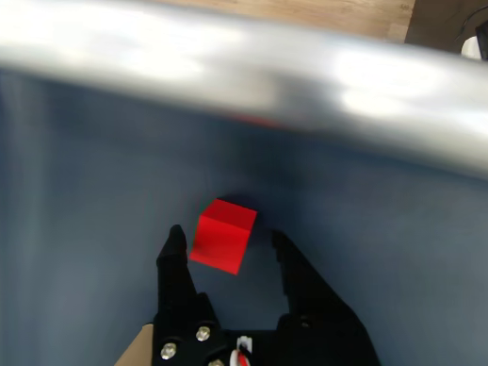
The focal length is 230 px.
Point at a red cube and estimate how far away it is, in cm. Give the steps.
Position in the image: (220, 237)
Edges: (212, 266), (231, 204)
Span in pixels = √((231 − 212)² + (266 − 204)²) = 65 px
True span ≈ 3.6 cm
Depth = focal length × true span / span in pixels = 230 × 3.6 / 65 = 12.7 cm
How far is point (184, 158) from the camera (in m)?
0.15
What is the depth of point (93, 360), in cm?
17.8
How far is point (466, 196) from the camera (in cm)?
13.0
